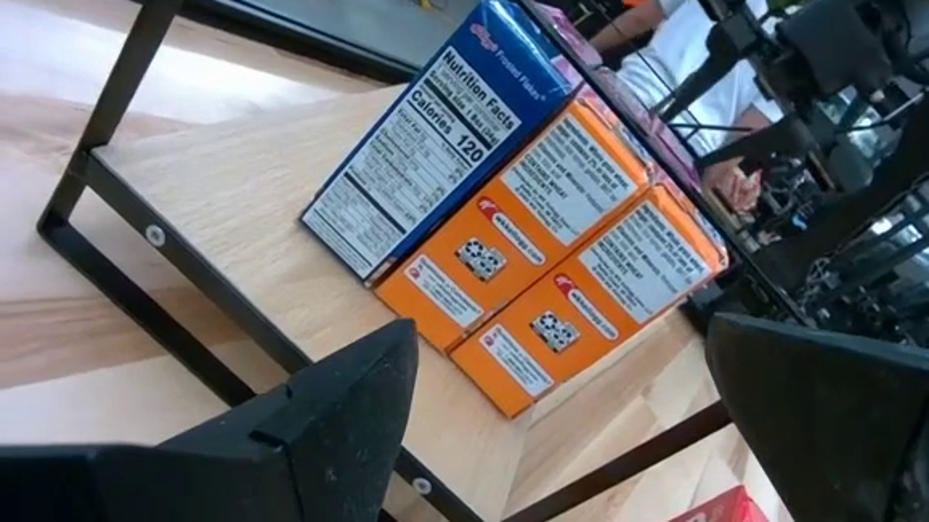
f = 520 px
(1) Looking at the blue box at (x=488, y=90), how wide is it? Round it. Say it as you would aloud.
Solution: Four centimetres
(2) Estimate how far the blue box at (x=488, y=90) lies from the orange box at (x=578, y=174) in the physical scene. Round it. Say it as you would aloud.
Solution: Four centimetres
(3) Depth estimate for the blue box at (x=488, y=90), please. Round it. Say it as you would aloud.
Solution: Seventeen centimetres
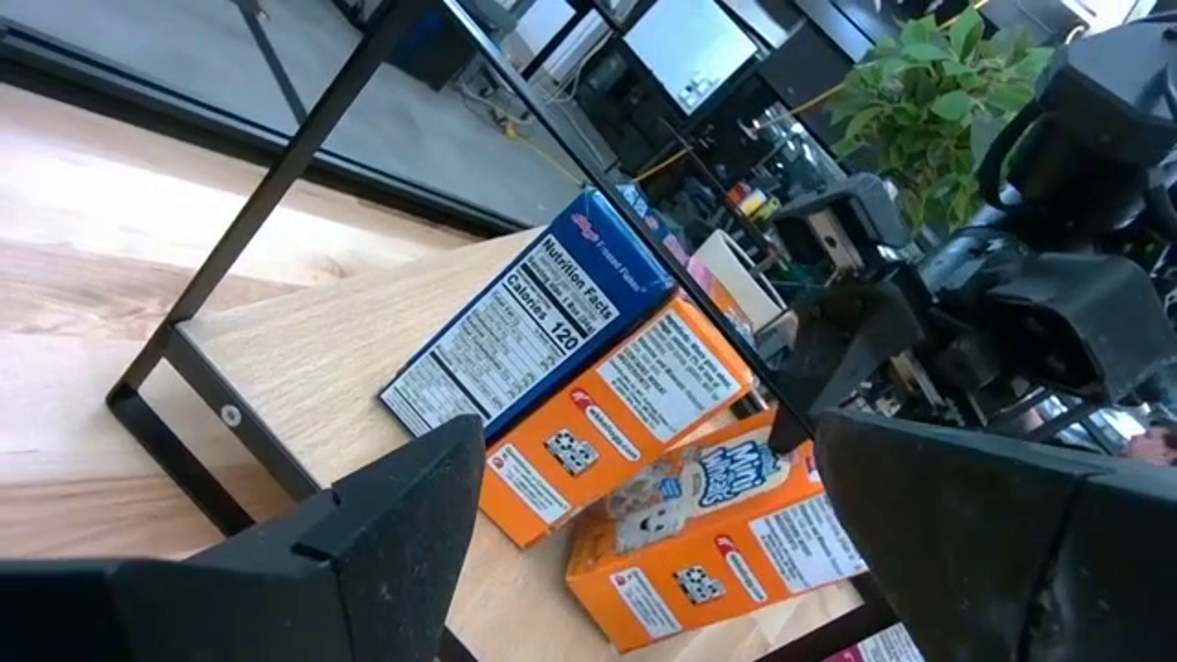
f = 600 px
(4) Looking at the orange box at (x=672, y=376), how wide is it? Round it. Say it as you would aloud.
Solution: Four centimetres
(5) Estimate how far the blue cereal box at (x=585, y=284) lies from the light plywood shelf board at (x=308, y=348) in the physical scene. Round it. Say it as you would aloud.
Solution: Twelve centimetres
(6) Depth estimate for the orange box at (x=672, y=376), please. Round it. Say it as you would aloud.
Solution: Nineteen centimetres
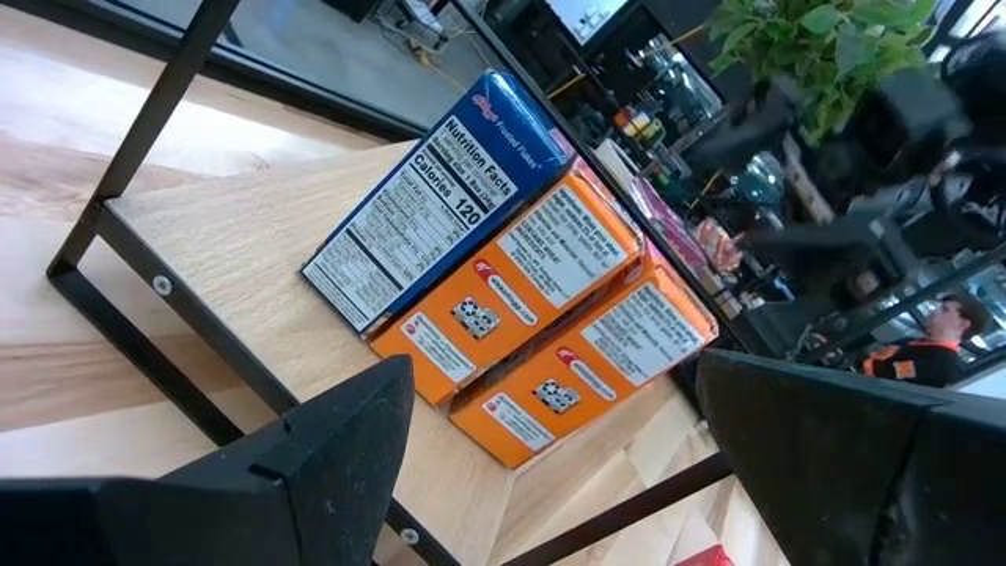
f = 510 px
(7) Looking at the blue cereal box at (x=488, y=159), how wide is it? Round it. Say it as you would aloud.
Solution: Four centimetres
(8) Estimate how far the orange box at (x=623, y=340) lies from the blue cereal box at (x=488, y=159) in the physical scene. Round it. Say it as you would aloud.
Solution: Nine centimetres
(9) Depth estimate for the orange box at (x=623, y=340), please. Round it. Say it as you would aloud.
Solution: Twenty centimetres
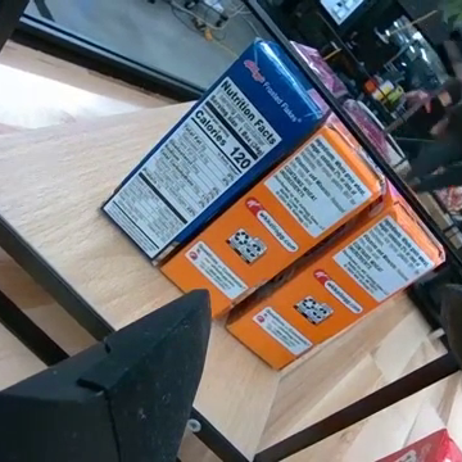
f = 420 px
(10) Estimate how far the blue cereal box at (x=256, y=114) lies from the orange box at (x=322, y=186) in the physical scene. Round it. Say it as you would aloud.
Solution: Four centimetres
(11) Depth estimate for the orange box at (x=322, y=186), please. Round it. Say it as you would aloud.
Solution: Eighteen centimetres
